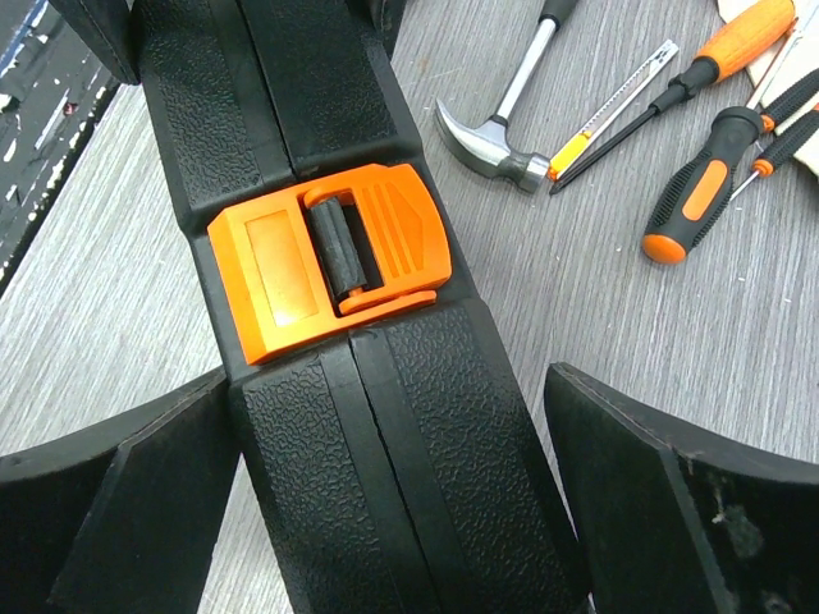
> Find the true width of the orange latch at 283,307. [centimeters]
The width across the orange latch at 283,307 works out to 3.7 centimeters.
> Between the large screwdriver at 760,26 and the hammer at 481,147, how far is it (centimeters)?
Going straight from the hammer at 481,147 to the large screwdriver at 760,26 covers 18.3 centimeters.
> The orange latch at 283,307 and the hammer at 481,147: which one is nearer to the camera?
Checking the orange latch at 283,307 against the hammer at 481,147, the one with less depth is the orange latch.
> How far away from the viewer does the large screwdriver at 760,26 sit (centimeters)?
From the viewpoint of this photo, the large screwdriver at 760,26 is 29.0 centimeters away.
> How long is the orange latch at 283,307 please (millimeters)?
The longest side of the orange latch at 283,307 is approximately 53 millimeters.
